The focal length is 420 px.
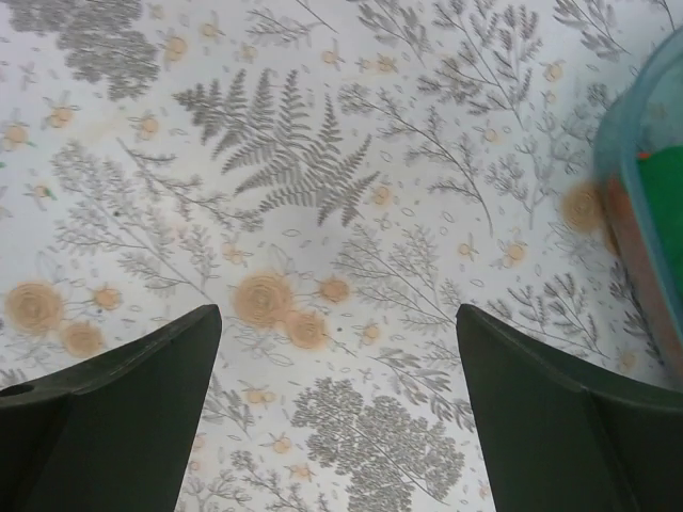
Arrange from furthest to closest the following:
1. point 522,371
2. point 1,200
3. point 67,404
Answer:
point 1,200 > point 522,371 > point 67,404

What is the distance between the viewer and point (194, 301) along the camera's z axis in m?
0.321

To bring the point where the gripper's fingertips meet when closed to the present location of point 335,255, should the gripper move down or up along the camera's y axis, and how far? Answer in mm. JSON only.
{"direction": "up", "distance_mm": 23}

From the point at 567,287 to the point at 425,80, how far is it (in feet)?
0.655

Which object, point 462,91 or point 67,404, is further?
point 462,91

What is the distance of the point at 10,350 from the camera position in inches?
12.44

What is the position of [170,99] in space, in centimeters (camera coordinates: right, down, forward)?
(-12.4, -11.7, 30.2)

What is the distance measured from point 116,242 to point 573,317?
36.5cm

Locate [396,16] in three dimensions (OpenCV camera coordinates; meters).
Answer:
(0.040, -0.179, 0.305)

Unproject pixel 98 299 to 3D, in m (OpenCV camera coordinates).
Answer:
(-0.184, 0.029, 0.316)

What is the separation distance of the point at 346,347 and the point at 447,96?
20.8 cm

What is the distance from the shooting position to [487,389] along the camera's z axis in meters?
0.118

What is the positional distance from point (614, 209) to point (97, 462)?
33.7cm

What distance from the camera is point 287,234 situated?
0.319m

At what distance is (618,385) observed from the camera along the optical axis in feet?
0.257

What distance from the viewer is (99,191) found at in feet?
1.004

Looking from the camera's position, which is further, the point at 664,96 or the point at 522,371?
the point at 664,96

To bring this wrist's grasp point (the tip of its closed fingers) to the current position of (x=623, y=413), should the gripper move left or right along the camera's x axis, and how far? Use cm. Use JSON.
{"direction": "right", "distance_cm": 4.3}

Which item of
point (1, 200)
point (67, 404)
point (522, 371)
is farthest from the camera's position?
point (1, 200)

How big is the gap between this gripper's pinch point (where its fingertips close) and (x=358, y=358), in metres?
0.195

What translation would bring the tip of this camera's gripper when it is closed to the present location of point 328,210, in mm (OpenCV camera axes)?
(-9, -57, 170)

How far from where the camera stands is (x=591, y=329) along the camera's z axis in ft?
1.132

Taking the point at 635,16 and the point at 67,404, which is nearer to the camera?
the point at 67,404

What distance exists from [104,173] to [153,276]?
83 mm

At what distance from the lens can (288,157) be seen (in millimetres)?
312

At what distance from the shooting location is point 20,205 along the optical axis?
0.304 metres

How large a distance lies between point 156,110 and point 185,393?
0.253 meters
